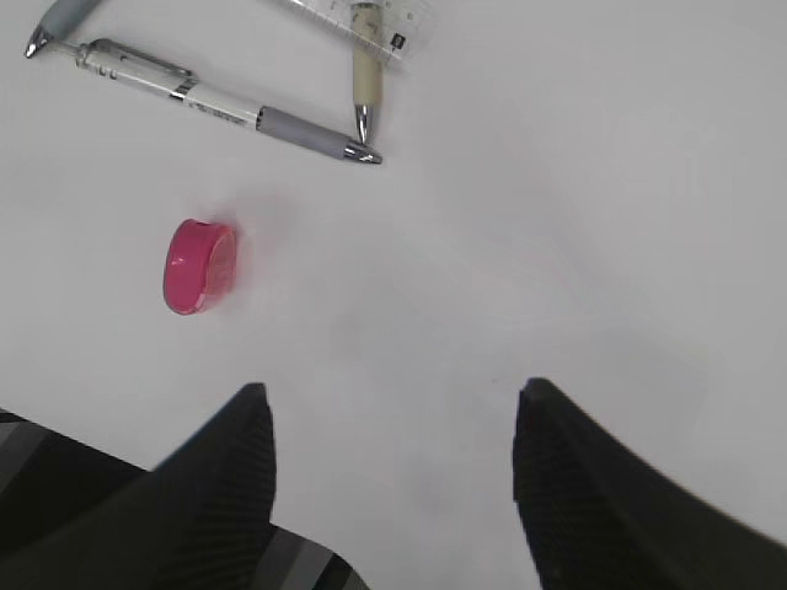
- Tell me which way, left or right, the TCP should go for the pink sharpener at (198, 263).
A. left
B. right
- A
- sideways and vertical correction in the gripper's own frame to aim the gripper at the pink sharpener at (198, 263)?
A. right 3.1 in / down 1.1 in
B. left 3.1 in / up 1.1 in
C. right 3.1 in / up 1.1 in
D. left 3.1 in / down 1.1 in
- D
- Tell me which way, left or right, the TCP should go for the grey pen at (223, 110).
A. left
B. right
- A
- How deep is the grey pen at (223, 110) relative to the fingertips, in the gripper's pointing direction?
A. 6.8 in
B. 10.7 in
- A
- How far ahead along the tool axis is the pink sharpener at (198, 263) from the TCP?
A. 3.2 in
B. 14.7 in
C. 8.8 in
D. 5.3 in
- D
